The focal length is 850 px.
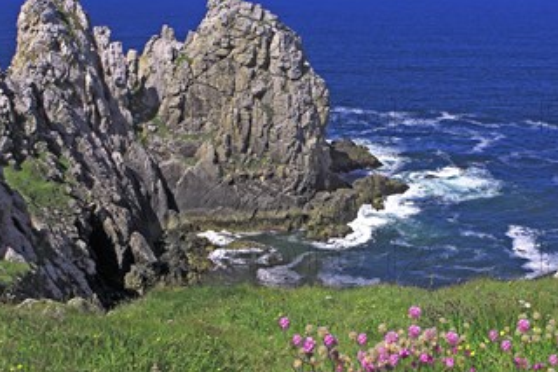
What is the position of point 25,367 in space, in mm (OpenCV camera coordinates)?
(-3672, 2640, 12881)

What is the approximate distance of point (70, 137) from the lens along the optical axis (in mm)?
59300

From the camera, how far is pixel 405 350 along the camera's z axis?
8341 millimetres

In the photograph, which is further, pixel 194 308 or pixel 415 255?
pixel 415 255

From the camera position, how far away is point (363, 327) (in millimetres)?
16909

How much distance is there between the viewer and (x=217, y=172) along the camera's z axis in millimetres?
78360

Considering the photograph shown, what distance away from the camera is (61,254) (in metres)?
41.3

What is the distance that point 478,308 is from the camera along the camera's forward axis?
1468 cm

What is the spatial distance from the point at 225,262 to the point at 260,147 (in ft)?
56.4

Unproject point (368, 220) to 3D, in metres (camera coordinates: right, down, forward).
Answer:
(7.84, 3.05, 73.74)

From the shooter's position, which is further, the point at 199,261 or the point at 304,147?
the point at 304,147

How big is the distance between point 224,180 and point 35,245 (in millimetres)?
39875

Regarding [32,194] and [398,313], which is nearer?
[398,313]

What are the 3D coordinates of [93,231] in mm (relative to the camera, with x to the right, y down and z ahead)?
(-11326, 2771, 53677)

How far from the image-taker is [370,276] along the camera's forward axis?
61.1 meters

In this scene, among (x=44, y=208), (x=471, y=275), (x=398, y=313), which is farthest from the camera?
(x=471, y=275)

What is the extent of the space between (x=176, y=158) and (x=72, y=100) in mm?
15280

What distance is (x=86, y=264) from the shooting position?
46.1 meters

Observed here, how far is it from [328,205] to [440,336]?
215 ft

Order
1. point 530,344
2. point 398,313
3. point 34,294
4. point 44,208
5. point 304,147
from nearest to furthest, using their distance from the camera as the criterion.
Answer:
point 530,344
point 398,313
point 34,294
point 44,208
point 304,147

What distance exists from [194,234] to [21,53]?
838 inches

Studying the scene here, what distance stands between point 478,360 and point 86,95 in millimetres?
61693

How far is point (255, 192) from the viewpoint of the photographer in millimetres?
77115
